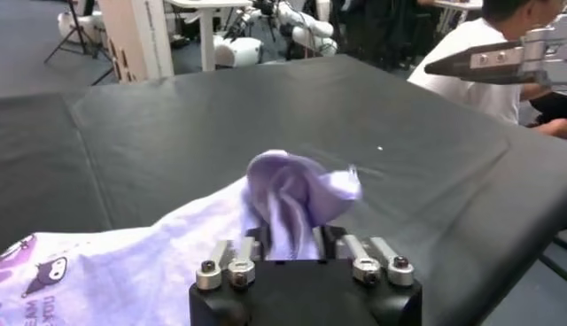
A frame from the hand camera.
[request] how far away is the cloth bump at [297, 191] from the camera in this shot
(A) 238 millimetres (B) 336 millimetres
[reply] A
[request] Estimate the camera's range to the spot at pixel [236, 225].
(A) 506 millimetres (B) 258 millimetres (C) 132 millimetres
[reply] B
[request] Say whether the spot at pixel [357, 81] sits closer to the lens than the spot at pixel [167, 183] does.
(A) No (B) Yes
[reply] A
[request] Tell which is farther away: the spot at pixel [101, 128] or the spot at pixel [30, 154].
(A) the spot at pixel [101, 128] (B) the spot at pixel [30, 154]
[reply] A
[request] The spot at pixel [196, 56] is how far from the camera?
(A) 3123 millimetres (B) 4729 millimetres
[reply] A
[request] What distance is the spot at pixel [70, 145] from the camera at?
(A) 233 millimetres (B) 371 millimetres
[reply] B
